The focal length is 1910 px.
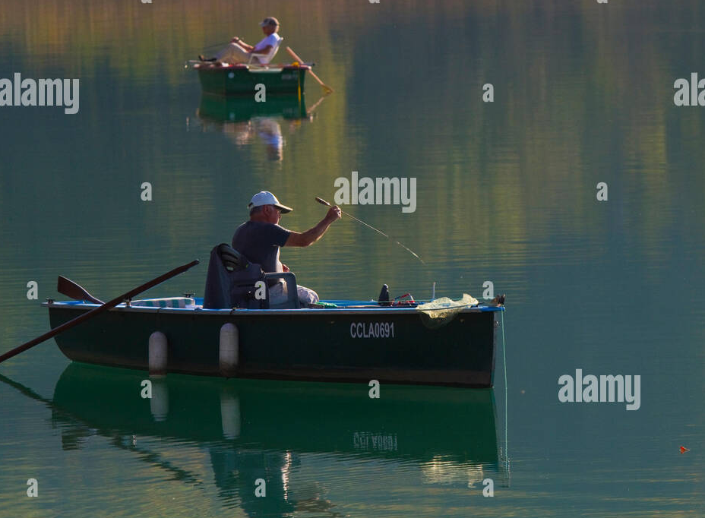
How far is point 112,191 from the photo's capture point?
1150 inches

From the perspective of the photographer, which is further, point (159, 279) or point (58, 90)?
point (58, 90)

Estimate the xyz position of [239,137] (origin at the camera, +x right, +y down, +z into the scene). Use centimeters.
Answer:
(-205, -221, 3471)

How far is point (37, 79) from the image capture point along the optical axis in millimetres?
45685

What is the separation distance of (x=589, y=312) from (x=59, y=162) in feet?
48.4

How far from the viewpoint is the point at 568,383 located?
57.2ft

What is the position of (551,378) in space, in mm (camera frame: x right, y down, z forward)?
(1829, 1101, 17625)

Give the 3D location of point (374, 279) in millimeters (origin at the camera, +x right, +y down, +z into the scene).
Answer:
(252, 226, 21521)

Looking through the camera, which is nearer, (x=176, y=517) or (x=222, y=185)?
(x=176, y=517)

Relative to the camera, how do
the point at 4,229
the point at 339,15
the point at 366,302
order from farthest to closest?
the point at 339,15
the point at 4,229
the point at 366,302

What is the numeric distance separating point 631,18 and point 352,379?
38561mm

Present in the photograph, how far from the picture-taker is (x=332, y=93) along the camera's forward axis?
135 ft

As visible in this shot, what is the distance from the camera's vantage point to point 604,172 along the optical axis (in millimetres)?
28768

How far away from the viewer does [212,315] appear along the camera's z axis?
17.2 meters

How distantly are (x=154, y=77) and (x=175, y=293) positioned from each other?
962 inches

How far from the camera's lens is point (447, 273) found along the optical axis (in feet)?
70.9

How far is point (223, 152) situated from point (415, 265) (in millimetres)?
11083

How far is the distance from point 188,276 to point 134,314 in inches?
176

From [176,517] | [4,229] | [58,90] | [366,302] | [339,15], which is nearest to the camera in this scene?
[176,517]

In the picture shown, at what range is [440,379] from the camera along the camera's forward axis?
1689cm

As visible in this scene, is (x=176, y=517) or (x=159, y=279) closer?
(x=176, y=517)

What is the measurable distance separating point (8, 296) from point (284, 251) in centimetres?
327

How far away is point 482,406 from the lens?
16761mm
